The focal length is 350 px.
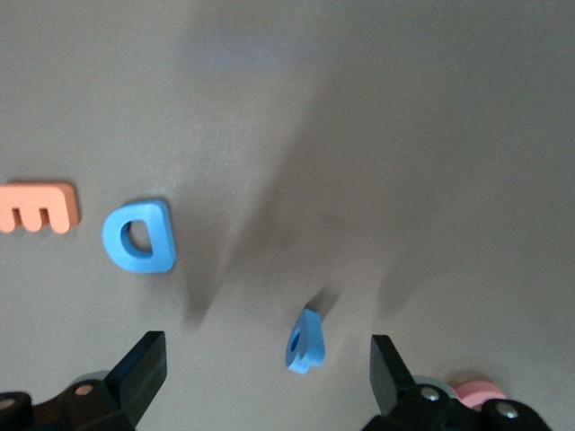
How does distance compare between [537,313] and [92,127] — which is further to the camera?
[537,313]

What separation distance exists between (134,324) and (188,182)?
0.078 metres

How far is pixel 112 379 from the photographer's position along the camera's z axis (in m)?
0.115

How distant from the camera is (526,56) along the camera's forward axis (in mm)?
138

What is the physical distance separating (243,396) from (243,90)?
15.3cm

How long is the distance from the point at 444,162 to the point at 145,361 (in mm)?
145

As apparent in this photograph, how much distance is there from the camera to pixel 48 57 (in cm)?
13.7

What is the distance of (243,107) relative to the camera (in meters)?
0.142

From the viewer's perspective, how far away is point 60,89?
140mm

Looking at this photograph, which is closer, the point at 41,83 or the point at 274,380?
the point at 41,83

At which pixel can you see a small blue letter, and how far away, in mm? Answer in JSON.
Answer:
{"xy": [305, 339], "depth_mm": 148}

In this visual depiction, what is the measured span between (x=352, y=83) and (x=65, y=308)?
16.9 centimetres

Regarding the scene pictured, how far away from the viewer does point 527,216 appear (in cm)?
15.7

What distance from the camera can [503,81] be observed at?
140 millimetres

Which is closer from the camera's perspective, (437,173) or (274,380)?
(437,173)

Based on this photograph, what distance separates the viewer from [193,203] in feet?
0.504

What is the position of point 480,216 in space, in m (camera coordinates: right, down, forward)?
(0.086, -0.001, 0.156)

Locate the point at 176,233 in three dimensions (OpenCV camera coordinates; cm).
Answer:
(-5.2, 0.6, 15.8)
